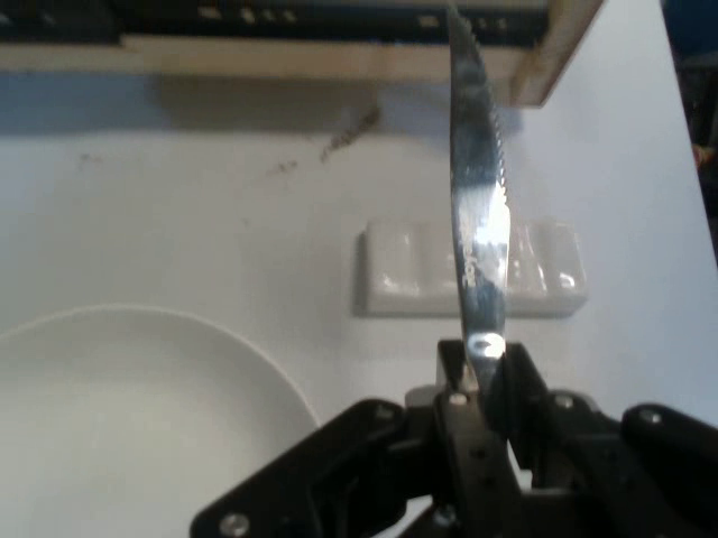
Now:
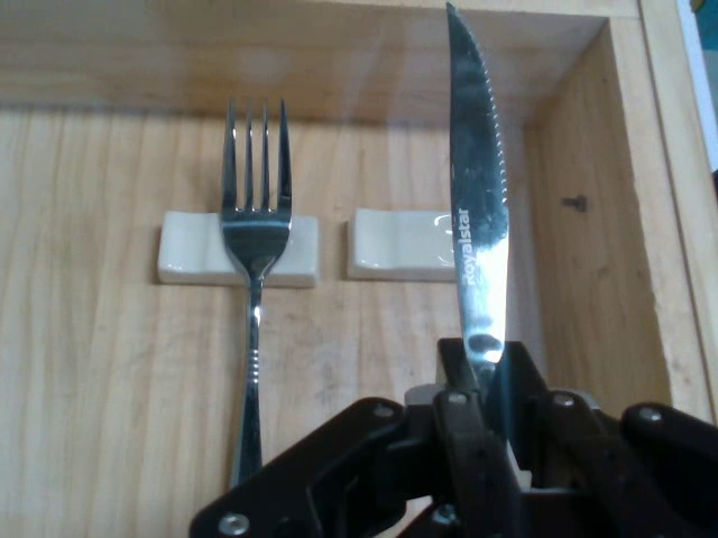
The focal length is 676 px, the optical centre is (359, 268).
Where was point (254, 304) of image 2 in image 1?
out of view
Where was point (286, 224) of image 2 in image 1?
out of view
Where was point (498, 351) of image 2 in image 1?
moved
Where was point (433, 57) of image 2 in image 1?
out of view
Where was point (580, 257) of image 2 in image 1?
out of view
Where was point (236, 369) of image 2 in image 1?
out of view
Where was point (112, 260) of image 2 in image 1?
out of view
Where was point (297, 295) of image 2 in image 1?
out of view
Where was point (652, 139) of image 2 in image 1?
out of view
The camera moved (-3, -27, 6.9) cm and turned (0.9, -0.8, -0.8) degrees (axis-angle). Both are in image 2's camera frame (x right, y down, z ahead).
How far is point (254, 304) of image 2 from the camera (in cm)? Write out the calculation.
Match in image 1: out of view, so can't triangulate
Depth by eye: about 31.4 cm
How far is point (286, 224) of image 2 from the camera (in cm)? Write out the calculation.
Match in image 1: out of view, so can't triangulate
Depth by eye: about 32.2 cm
